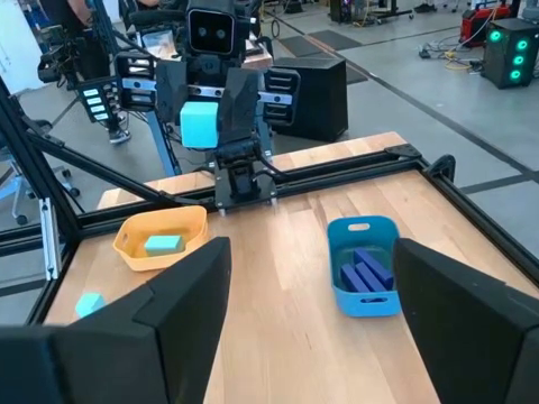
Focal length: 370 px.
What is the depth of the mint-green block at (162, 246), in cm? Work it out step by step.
Actual size ≈ 6.9 cm
Endpoints: (145, 246), (184, 246)
Apparent size = 184 − 145 = 39 px
Distance from the camera = focal length × actual size / apparent size = 370 × 6.9 / 39 = 65.5 cm
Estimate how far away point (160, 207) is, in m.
0.74
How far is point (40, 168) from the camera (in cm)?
64.5
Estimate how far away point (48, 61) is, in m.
1.62
